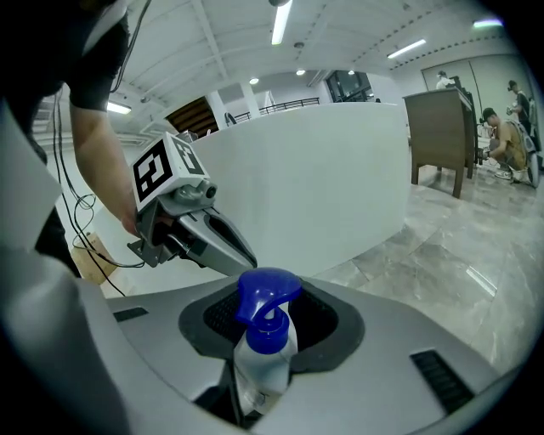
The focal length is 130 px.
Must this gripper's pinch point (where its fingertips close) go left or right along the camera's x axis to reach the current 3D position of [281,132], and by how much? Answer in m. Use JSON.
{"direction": "right", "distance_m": 0.029}

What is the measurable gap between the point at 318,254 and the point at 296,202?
0.23 m

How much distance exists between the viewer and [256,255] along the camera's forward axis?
1.333ft

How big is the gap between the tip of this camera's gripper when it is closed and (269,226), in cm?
26.9

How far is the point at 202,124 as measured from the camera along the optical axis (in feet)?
10.89

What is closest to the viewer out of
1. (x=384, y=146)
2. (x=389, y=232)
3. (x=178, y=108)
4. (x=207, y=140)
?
(x=207, y=140)

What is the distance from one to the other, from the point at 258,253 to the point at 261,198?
0.600 feet

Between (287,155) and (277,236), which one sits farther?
(277,236)

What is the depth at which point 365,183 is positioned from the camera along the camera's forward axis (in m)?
0.37

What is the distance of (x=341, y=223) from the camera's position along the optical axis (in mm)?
411

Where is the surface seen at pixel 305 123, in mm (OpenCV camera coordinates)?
(83, -229, 285)

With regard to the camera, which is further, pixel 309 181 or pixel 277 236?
pixel 277 236

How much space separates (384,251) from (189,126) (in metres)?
5.09

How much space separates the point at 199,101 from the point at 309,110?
4264mm

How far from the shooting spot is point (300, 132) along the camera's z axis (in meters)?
0.29

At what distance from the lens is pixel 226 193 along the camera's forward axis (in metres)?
0.32

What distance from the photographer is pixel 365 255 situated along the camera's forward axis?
46.8 centimetres

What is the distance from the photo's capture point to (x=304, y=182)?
0.34 metres

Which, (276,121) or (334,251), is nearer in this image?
(276,121)

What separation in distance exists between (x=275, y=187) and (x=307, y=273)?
1.200 ft

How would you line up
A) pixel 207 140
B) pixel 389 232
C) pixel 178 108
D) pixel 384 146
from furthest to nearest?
pixel 178 108 > pixel 389 232 > pixel 384 146 > pixel 207 140

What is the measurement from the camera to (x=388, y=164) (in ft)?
1.17

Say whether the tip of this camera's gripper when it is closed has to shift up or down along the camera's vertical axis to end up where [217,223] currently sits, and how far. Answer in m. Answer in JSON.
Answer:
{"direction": "up", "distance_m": 0.040}

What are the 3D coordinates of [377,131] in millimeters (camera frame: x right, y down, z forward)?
(344, -270, 310)

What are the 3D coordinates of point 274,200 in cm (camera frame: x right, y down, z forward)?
(0.6, -3.6, 34.8)

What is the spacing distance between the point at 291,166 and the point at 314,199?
11.8 cm

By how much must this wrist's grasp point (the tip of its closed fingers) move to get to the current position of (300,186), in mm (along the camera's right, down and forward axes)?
(83, -127, 238)
